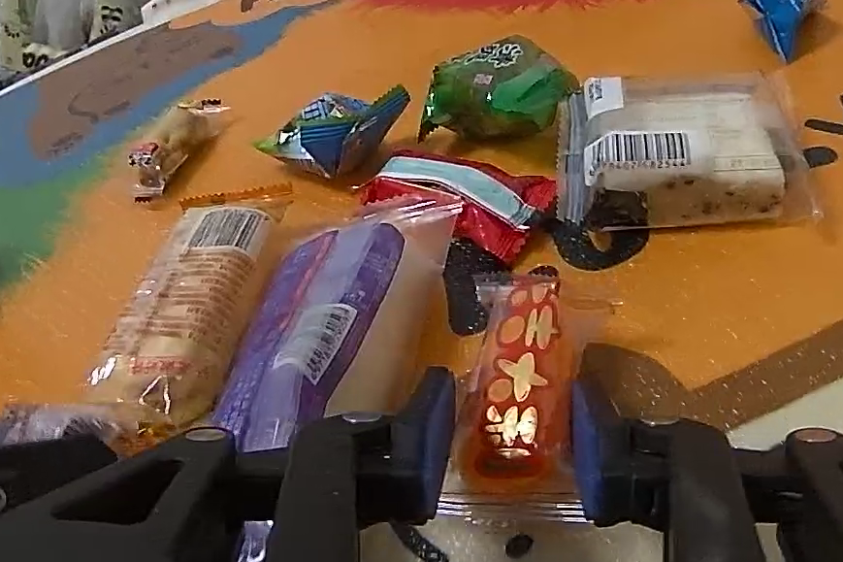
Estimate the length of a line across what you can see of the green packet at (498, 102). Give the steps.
Physical size ~ 3.5 cm
Opposite edges: (498, 40), (498, 137)
Size in the image = 137 - 40 = 97 px
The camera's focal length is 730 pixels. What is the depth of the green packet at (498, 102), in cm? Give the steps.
Depth = focal length * physical size / size in the image = 730 * 3.5 / 97 = 26.3 cm
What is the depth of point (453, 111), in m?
0.257
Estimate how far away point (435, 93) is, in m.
0.260
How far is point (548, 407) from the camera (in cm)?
12.9
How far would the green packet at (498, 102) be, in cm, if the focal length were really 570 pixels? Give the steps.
Depth = focal length * physical size / size in the image = 570 * 3.5 / 97 = 20.6 cm
